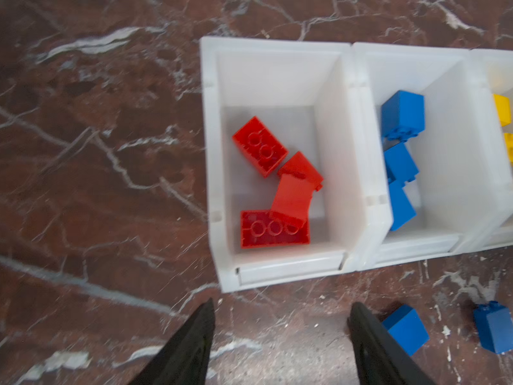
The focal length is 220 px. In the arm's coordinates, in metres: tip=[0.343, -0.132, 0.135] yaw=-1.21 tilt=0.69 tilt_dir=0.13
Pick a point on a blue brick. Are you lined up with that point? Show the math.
Blue brick: at (403, 107)
Where the gripper would land if it went straight down: (262, 278)
Error right in the picture ≈ 0.150 m
Error up in the picture ≈ 0.160 m
Picture right, in the arm's axes = (cos(yaw), sin(yaw)) = (cos(-1.21), sin(-1.21)) = (0.353, -0.936)
Picture up, in the arm's axes = (-sin(yaw), cos(yaw)) = (0.936, 0.353)
Move = error right × picture right + error up × picture up = 0.150 × (0.353, -0.936) + 0.160 × (0.936, 0.353) = (0.203, -0.084) m
New position = tip + move = (0.343, -0.132) + (0.203, -0.084) = (0.546, -0.216) m
Distance to move = √(0.203² + (-0.084)²) = 0.220 m
Lined up (within 0.02 m)? 0.220 ≥ 0.02, so no
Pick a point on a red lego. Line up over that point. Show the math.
Red lego: at (258, 145)
Where the gripper would land if it went straight down: (262, 278)
Error right in the picture ≈ -0.004 m
Error up in the picture ≈ 0.114 m
Picture right, in the arm's axes = (cos(yaw), sin(yaw)) = (cos(-1.21), sin(-1.21)) = (0.353, -0.936)
Picture up, in the arm's axes = (-sin(yaw), cos(yaw)) = (0.936, 0.353)
Move = error right × picture right + error up × picture up = -0.004 × (0.353, -0.936) + 0.114 × (0.936, 0.353) = (0.105, 0.044) m
New position = tip + move = (0.343, -0.132) + (0.105, 0.044) = (0.448, -0.088) m
Distance to move = √(0.105² + 0.044²) = 0.114 m
Lined up before the move (within 0.02 m)? 0.114 ≥ 0.02, so no
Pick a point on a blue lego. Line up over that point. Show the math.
Blue lego: at (491, 316)
Where the gripper would land if it went straight down: (262, 278)
Error right in the picture ≈ 0.254 m
Error up in the picture ≈ -0.048 m
Picture right, in the arm's axes = (cos(yaw), sin(yaw)) = (cos(-1.21), sin(-1.21)) = (0.353, -0.936)
Picture up, in the arm's axes = (-sin(yaw), cos(yaw)) = (0.936, 0.353)
Move = error right × picture right + error up × picture up = 0.254 × (0.353, -0.936) + (-0.048) × (0.936, 0.353) = (0.045, -0.255) m
New position = tip + move = (0.343, -0.132) + (0.045, -0.255) = (0.388, -0.387) m
Distance to move = √(0.045² + (-0.255)²) = 0.259 m
Lined up before the move (within 0.02 m)? 0.259 ≥ 0.02, so no
